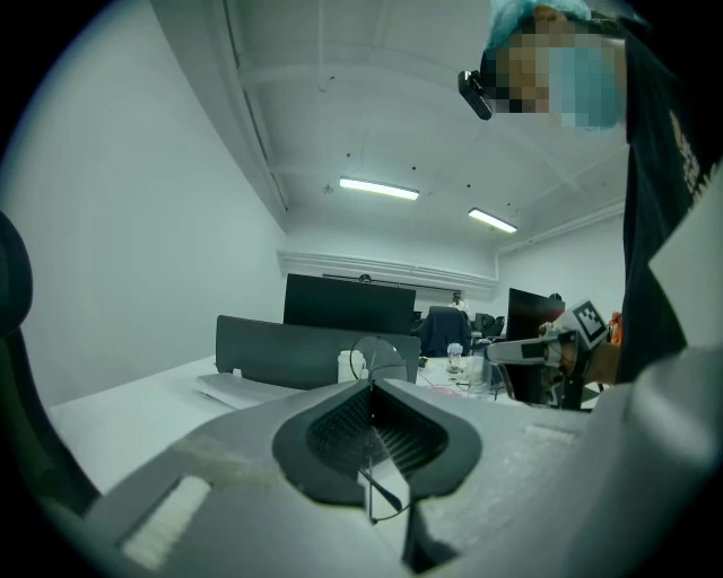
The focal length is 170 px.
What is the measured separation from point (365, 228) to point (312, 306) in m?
3.12

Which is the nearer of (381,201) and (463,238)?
(381,201)

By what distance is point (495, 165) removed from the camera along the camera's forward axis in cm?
189.0

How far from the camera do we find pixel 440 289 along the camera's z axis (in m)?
3.77

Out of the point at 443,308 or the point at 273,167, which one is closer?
the point at 443,308

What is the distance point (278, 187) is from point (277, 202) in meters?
0.30

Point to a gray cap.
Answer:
[382, 359]

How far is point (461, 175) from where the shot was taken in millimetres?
2279

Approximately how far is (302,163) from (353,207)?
4.513 ft

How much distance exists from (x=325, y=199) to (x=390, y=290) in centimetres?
332.4

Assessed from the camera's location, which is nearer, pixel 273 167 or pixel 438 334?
pixel 438 334

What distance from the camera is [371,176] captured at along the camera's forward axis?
2.66m

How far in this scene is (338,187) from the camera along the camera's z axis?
2976 mm

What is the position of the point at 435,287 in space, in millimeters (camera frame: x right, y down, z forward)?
(1590, -108, 3728)

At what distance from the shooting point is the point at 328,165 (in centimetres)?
244.0

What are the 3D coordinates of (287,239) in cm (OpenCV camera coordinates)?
(-166.2, -111.0, 334.5)

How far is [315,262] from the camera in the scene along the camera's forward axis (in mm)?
3319

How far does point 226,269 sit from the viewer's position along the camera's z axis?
5.303 ft
